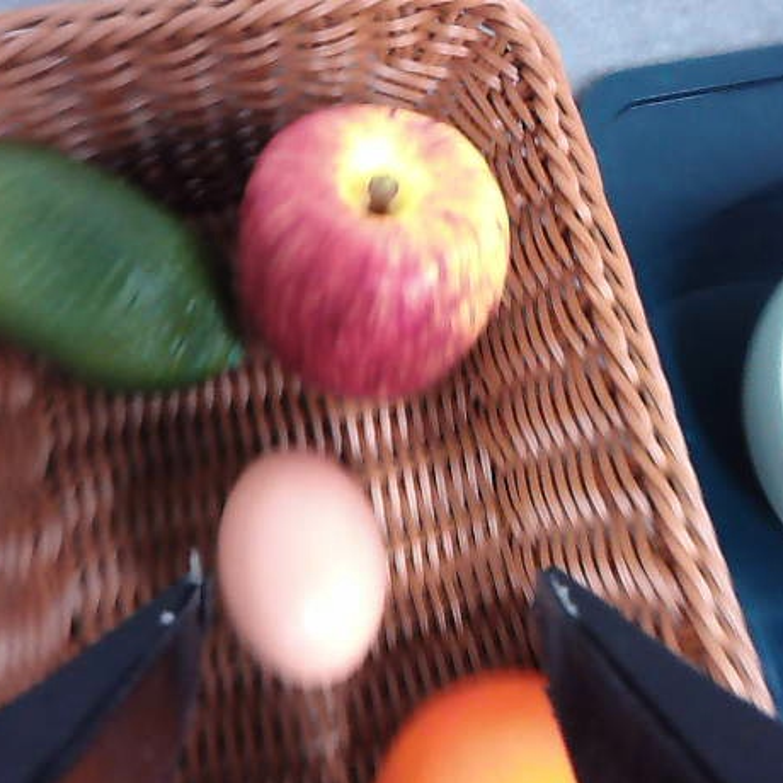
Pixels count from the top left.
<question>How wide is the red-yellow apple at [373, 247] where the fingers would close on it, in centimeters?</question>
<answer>~6.7 cm</answer>
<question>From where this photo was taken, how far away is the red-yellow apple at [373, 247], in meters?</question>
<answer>~0.176 m</answer>
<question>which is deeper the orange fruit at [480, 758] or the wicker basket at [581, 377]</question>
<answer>The wicker basket</answer>
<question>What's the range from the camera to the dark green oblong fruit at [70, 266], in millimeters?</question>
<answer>~183 mm</answer>
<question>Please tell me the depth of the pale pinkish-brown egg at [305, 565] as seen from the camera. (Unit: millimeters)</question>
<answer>~194 mm</answer>
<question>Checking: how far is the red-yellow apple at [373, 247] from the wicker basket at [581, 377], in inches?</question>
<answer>~2.8 in</answer>
